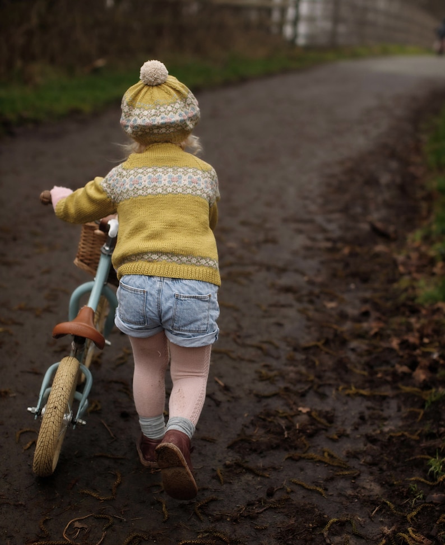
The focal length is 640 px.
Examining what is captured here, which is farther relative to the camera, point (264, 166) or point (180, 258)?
point (264, 166)

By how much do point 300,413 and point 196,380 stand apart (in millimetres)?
1032

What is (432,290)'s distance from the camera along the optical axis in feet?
16.4

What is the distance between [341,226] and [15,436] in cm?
425

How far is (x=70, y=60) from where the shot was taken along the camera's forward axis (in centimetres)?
1077

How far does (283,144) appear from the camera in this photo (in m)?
9.47

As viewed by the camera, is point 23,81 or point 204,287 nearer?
point 204,287

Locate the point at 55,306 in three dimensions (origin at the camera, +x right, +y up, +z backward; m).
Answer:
(-1.20, -0.24, -4.65)

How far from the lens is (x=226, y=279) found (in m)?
5.34

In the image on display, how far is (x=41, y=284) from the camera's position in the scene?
496cm

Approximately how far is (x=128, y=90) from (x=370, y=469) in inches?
85.0

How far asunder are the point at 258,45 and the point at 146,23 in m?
4.20

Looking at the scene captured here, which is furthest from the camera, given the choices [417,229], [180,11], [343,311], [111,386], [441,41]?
[441,41]

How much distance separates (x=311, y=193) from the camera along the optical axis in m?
7.57

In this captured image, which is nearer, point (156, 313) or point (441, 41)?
point (156, 313)

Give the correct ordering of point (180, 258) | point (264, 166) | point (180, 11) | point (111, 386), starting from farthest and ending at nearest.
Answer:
point (180, 11) → point (264, 166) → point (111, 386) → point (180, 258)

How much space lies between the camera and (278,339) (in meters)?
4.47

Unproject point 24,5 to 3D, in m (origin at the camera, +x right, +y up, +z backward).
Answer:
(-3.03, 4.10, -9.89)

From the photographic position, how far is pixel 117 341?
4281 millimetres

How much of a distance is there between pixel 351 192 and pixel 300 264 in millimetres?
2210

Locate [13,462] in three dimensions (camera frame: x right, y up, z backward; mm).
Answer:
(-975, -885, -3000)

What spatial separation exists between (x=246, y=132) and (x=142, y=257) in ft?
24.7

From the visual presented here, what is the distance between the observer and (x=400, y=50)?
81.3 feet
